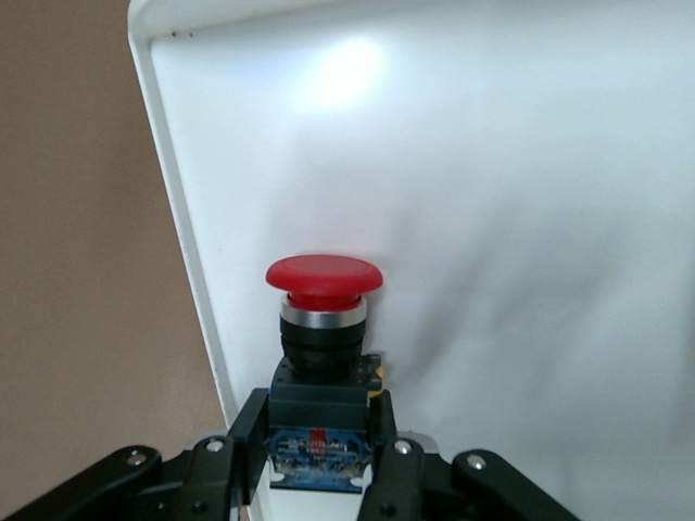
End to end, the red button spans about 3.8 centimetres.
